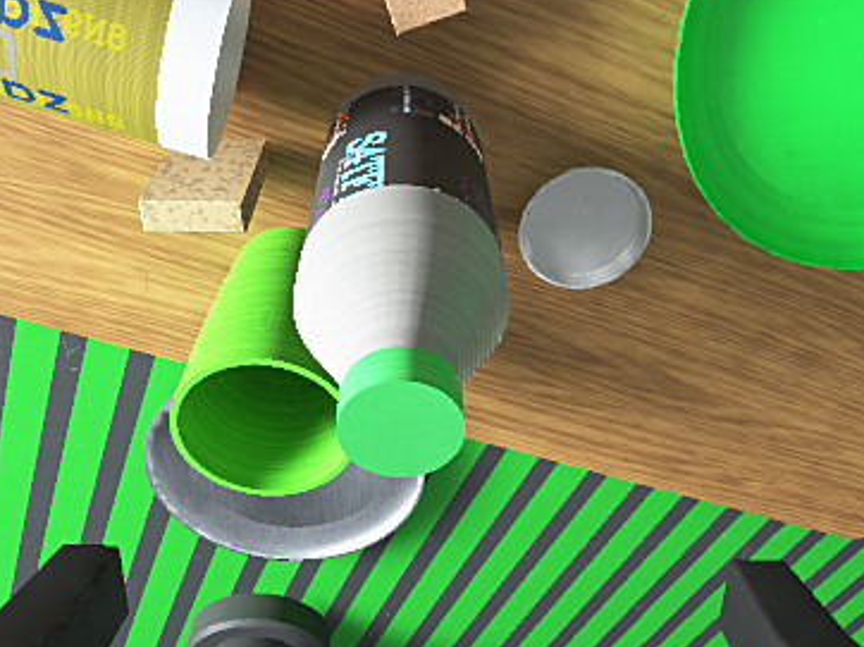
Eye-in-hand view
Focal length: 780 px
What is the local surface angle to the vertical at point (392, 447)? 90°
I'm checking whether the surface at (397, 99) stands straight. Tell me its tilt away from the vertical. 0°
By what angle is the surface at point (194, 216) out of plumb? 89°
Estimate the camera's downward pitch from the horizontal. 56°
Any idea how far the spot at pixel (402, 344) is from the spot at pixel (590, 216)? 172 mm
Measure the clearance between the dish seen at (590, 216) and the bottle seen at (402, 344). 23 mm
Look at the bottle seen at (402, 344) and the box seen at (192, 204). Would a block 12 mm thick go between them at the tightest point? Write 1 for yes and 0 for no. 1
